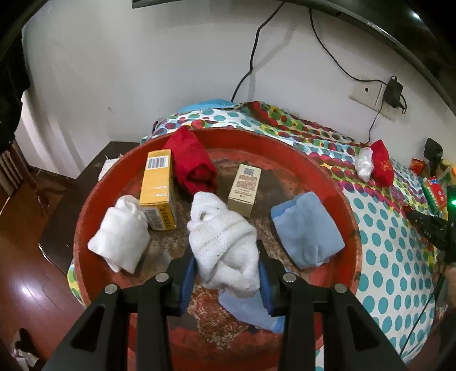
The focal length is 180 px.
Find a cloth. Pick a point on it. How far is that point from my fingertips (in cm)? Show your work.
Where the fingertips would meet: pixel (224, 242), depth ≈ 13.1 cm
Cloth: pixel (222, 240), depth ≈ 9.7 cm
Forward = object depth - fingertip depth = 9.7 - 13.1 = -3.4 cm
Right of the fingertips ≈ -0.1 cm
Down from the fingertips ≈ -1.0 cm
Straight-line distance = √(forward² + right² + down²) = √((-3.4)² + (-0.1)² + (-1.0)²) = 3.5 cm
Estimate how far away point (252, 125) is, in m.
0.339
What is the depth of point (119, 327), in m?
0.045
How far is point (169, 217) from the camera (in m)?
0.174
